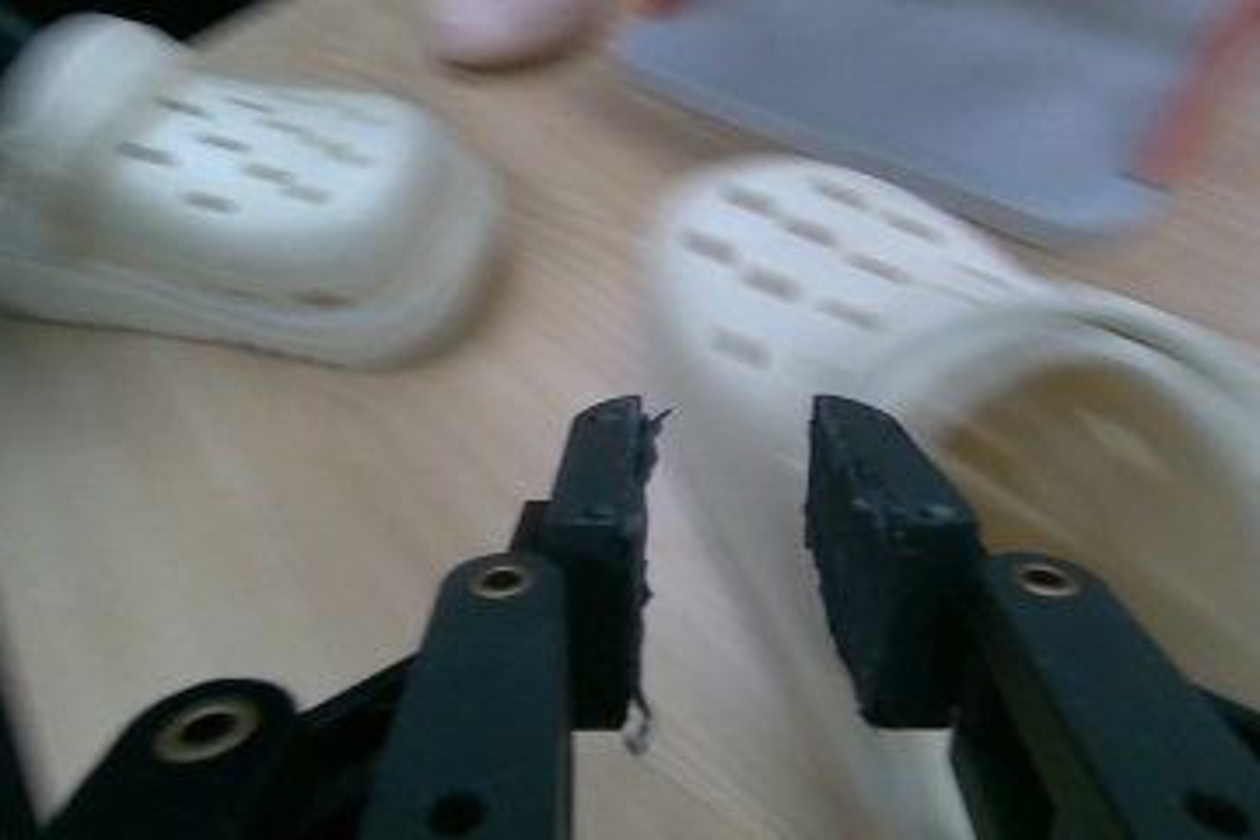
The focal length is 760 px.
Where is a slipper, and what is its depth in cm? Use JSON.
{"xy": [176, 201], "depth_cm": 24.4}
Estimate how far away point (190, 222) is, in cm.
24.6
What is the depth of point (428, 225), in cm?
26.8
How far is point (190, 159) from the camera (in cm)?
24.7
